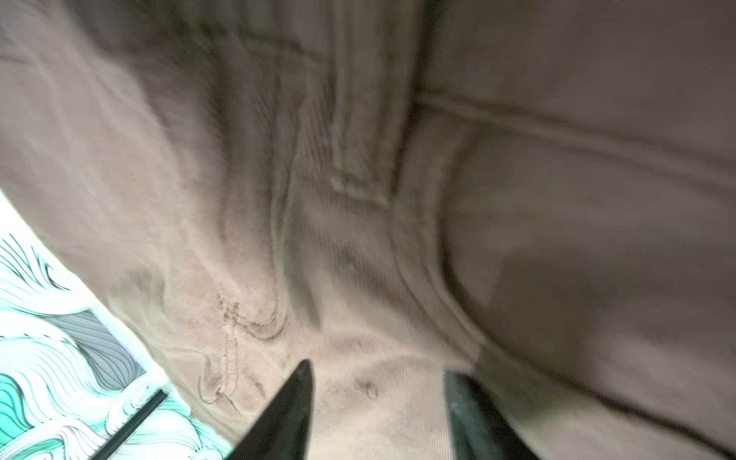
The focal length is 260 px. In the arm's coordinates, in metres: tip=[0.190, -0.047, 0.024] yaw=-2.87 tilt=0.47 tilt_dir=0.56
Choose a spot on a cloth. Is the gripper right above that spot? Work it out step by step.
Cloth: pixel (386, 144)
Where the gripper would land: (388, 341)
Gap right in the image ≈ -0.004 m
Gap up in the image ≈ 0.074 m
Image right, in the arm's axes = (cos(yaw), sin(yaw)) = (cos(-2.87), sin(-2.87)) = (-0.963, -0.268)
Image up, in the arm's axes = (-sin(yaw), cos(yaw)) = (0.268, -0.963)
Move = gap right × image right + gap up × image up = -0.004 × (-0.963, -0.268) + 0.074 × (0.268, -0.963) = (0.024, -0.070) m
New position = tip + move = (0.190, -0.047) + (0.024, -0.070) = (0.214, -0.117) m
Distance to move = √(0.024² + (-0.070)²) = 0.074 m
Lined up (within 0.02 m)? 0.074 ≥ 0.02, so no
